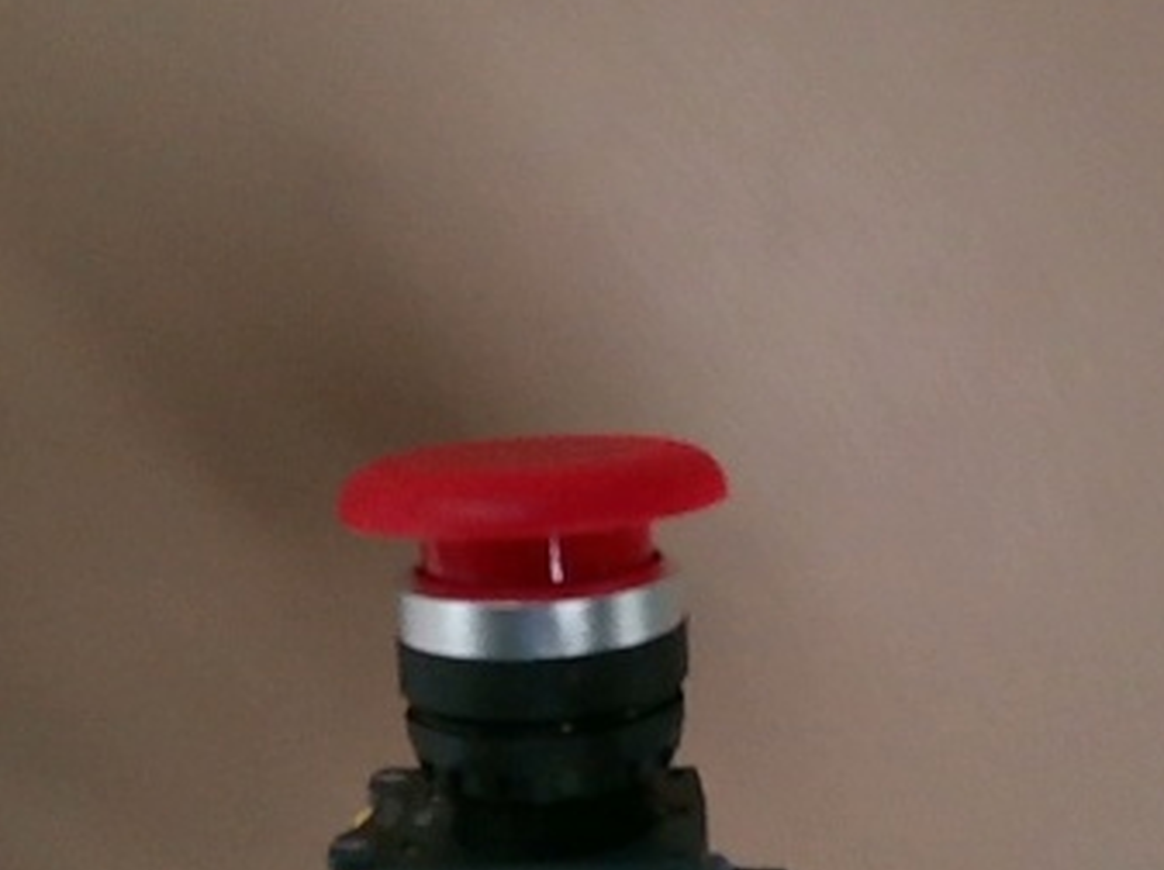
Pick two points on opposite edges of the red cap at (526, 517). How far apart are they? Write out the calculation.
Actual size ≈ 3.4 cm
Opposite edges: (351, 527), (696, 509)
Size in pixels = √((696 - 351)² + (527 - 509)²) = 345 px
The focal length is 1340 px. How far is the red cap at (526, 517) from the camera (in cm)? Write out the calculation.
Depth = focal length · actual size / size in pixels = 1340 · 3.4 / 345 = 13.2 cm
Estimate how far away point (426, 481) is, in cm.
12.7
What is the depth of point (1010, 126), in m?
0.324
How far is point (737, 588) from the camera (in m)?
0.340
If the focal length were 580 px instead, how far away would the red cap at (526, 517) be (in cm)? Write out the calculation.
Depth = focal length · actual size / size in pixels = 580 · 3.4 / 345 = 5.7 cm
